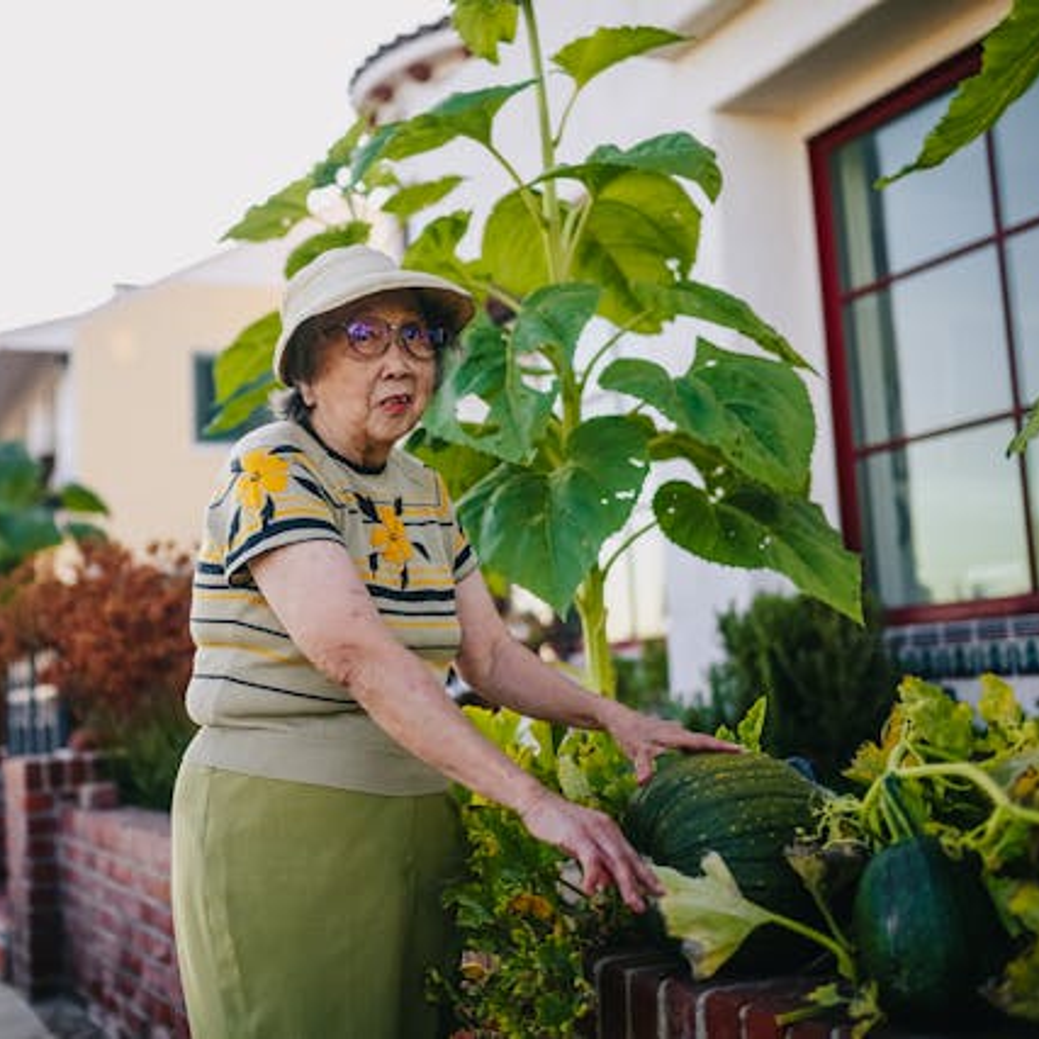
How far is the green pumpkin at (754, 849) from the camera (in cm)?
182.0
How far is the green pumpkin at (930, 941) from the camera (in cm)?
144.4
